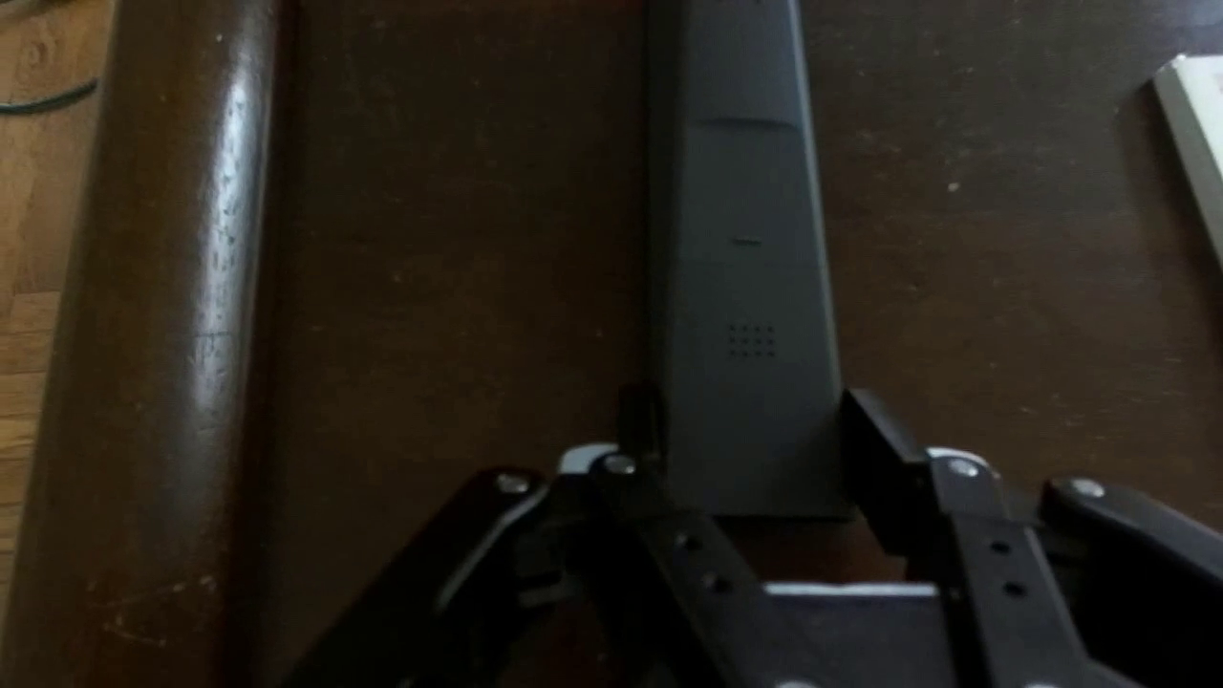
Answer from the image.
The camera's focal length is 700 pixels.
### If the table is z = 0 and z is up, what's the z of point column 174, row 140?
Roughly 0.9 in.

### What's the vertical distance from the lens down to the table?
Roughly 6.8 in.

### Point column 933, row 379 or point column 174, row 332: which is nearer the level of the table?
Point column 933, row 379.

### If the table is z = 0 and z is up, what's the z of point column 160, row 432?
Roughly 0.9 in.

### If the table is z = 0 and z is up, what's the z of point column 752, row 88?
Roughly 0.7 in.

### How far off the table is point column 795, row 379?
Roughly 0.8 in.

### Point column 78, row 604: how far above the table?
Roughly 1.1 in.

